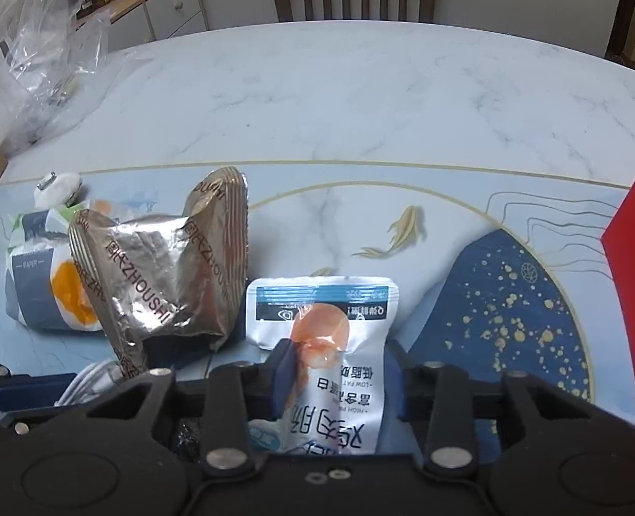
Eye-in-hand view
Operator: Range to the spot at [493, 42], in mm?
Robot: 378mm
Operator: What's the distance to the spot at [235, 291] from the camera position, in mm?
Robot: 182mm
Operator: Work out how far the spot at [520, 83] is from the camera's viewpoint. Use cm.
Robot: 31.7cm
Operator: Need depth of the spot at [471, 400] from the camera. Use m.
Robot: 0.076m
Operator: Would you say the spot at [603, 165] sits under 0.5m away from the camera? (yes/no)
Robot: yes
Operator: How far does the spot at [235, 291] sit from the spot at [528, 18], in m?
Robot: 1.169m
